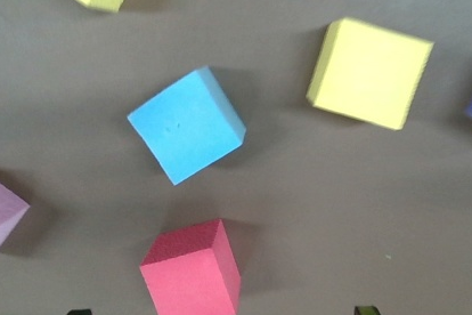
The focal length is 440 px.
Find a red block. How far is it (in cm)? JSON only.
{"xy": [188, 276], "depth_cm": 33.6}
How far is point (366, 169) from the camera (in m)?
0.370
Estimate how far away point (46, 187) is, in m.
0.383
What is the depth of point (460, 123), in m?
0.357
